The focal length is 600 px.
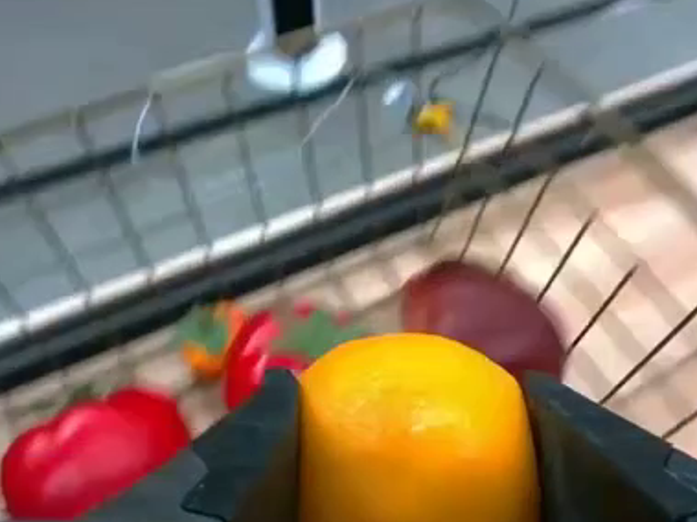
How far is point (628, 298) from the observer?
311 millimetres

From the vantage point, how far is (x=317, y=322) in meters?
0.238

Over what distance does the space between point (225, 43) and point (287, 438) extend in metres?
1.940

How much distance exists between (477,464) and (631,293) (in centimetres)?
26.3

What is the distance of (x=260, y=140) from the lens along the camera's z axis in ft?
5.052

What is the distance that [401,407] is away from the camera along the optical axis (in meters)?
0.090

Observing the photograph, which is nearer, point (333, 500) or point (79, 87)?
point (333, 500)

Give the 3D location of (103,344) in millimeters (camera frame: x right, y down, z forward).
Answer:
(-121, 42, 295)

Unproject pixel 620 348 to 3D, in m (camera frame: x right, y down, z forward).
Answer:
(0.136, 0.044, 0.294)

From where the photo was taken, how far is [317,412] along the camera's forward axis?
0.094 meters

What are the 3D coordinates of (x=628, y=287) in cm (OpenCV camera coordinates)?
(15.0, 1.4, 31.5)

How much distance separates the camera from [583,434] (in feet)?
0.254

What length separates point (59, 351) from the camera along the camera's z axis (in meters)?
0.284

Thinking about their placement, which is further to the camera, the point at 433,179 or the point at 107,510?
the point at 433,179

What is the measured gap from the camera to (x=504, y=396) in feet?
0.311

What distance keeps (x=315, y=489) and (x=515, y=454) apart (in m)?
0.031

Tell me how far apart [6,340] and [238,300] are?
0.112 metres

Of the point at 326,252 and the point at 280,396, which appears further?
the point at 326,252

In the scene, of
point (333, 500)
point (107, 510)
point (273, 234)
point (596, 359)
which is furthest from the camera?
point (273, 234)

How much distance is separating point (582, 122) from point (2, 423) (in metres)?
0.354

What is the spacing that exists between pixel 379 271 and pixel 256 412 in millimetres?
242

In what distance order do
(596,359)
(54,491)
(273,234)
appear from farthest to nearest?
(273,234), (596,359), (54,491)

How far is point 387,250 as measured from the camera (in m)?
0.333
